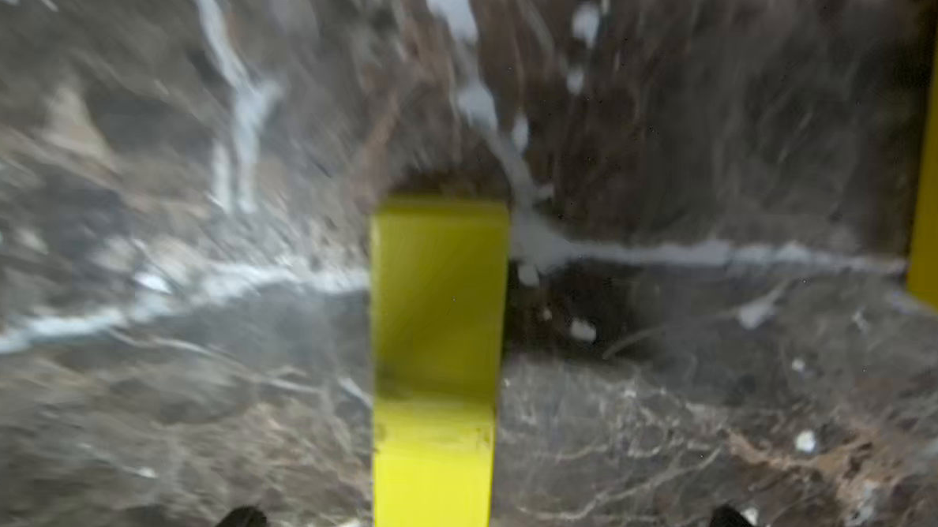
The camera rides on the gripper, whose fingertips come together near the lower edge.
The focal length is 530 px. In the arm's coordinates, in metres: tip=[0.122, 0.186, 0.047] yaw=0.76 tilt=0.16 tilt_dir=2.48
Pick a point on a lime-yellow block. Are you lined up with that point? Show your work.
Lime-yellow block: pixel (437, 380)
Spot straight below the gripper: (487, 417)
Error right in the picture ≈ -0.011 m
Error up in the picture ≈ 0.009 m
Picture right, in the arm's axes = (cos(yaw), sin(yaw)) = (cos(0.76), sin(0.76)) = (0.725, 0.689)
Picture up, in the arm's axes = (-sin(yaw), cos(yaw)) = (-0.689, 0.725)
Move = error right × picture right + error up × picture up = -0.011 × (0.725, 0.689) + 0.009 × (-0.689, 0.725) = (-0.014, -0.001) m
New position = tip + move = (0.122, 0.186) + (-0.014, -0.001) = (0.108, 0.185) m
Distance to move = √((-0.014)² + (-0.001)²) = 0.014 m
Lined up (within 0.02 m)? 0.014 < 0.02, so yes
